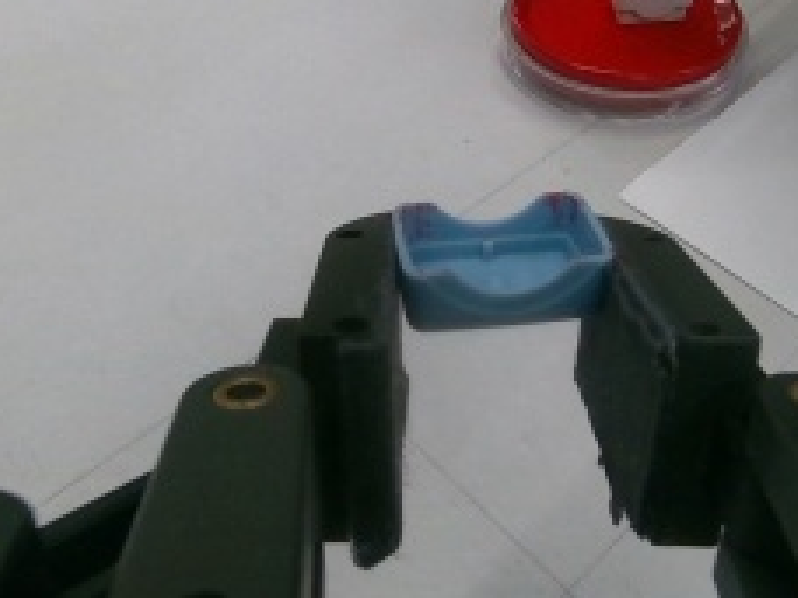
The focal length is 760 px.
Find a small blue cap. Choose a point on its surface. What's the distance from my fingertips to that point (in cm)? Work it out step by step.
Where the fingertips would meet: at (474, 320), depth ≈ 10.8 cm
Small blue cap: at (498, 264), depth ≈ 8.6 cm
Ahead = object depth - fingertip depth = 8.6 - 10.8 = -2.2 cm
Right of the fingertips ≈ 0.2 cm
Down from the fingertips ≈ -0.5 cm
Distance = √(ahead² + right² + down²) = √((-2.2)² + 0.2² + (-0.5)²) = 2.3 cm
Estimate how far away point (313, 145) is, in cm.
23.7
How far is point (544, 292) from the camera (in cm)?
8.3
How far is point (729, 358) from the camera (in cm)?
7.6
